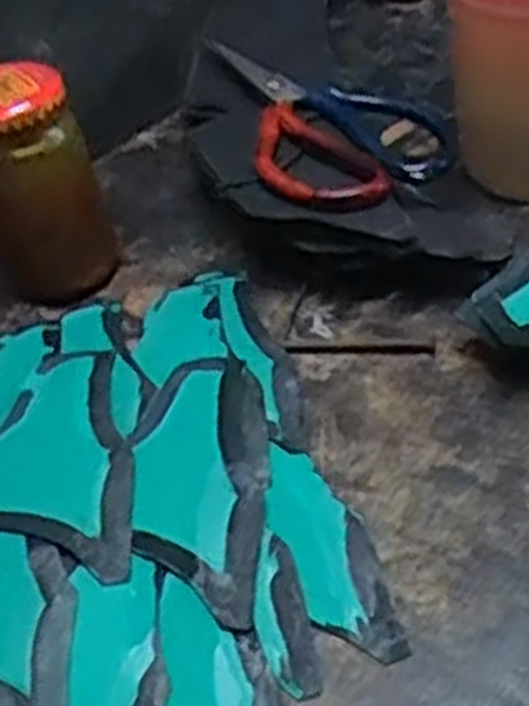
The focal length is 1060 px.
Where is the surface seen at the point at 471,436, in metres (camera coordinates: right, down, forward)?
(0.093, 0.037, 0.468)

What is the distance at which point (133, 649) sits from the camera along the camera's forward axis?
1.289 ft

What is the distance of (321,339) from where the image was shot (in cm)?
53.6

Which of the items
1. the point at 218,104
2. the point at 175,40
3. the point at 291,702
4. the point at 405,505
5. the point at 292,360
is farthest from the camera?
the point at 175,40

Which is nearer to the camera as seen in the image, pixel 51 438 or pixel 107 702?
pixel 107 702

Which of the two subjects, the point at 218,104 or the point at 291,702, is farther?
the point at 218,104

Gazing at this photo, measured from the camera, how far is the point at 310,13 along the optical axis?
685mm

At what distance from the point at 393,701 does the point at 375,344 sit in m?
0.20

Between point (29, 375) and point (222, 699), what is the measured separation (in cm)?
21.7

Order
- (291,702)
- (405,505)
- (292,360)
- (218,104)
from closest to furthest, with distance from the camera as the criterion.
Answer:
(291,702) < (405,505) < (292,360) < (218,104)

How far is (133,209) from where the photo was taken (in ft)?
2.17

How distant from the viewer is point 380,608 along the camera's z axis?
40.2cm

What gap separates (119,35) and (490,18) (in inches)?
11.19

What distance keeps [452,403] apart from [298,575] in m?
0.12

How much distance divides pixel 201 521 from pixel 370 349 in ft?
0.45

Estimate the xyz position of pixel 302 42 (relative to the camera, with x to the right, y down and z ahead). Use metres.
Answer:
(0.025, -0.189, 0.678)

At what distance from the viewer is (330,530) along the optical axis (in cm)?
43.0

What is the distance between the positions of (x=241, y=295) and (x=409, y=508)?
17.5 cm

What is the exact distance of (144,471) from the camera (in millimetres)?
458

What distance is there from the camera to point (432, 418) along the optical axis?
1.578 feet

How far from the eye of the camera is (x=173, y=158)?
69.2 centimetres

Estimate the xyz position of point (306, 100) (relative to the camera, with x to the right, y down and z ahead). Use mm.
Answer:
(25, -140, 612)

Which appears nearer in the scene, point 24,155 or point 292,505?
point 292,505
